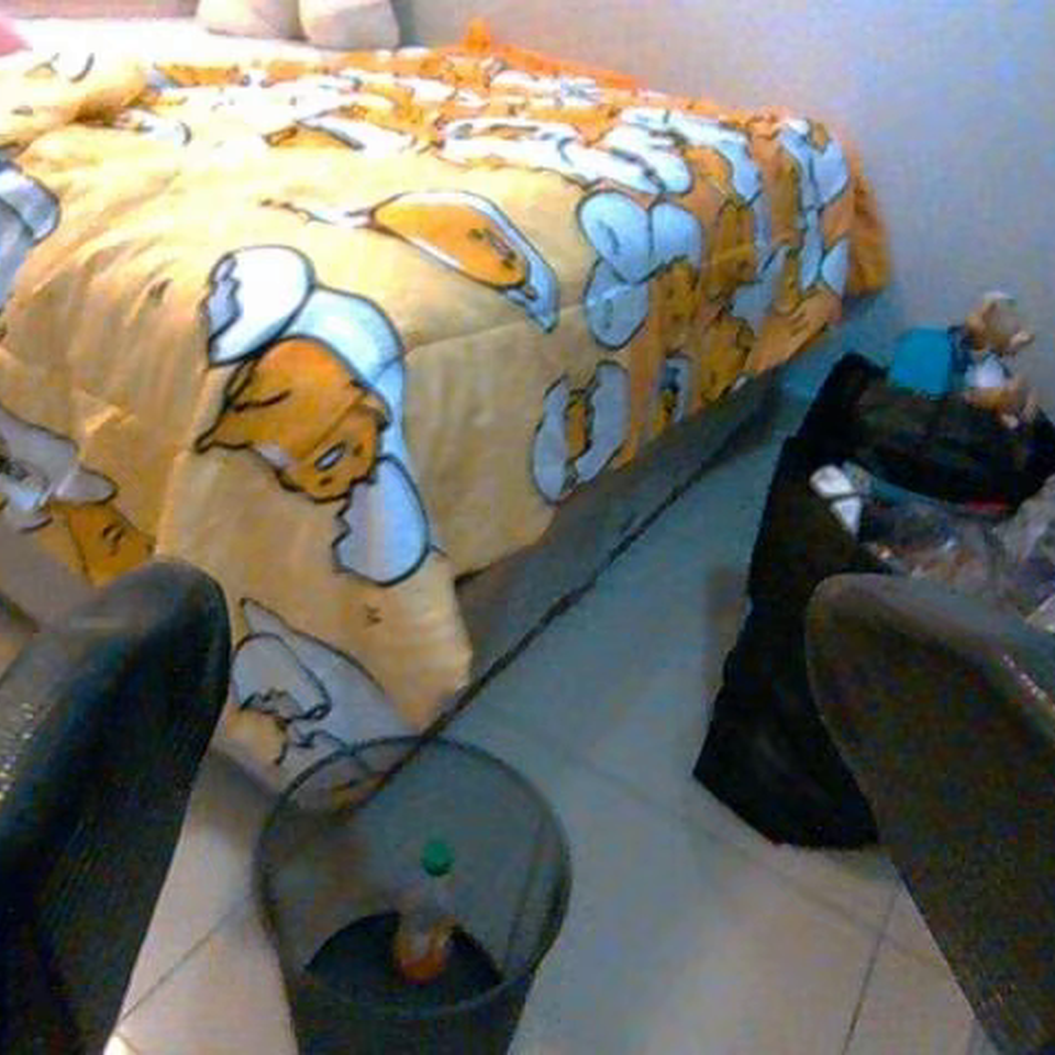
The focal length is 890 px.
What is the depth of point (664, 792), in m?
1.01
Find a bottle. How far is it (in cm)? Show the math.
Location: (427, 922)
Edges: (414, 983), (442, 843)
Apparent span = sqrt((442 - 414)^2 + (983 - 843)^2) = 143 px
Real span ≈ 12.7 cm
Depth = focal length * real span / apparent span = 890 * 12.7 / 143 = 79.0 cm
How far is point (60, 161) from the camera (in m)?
0.83
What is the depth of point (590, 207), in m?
0.91
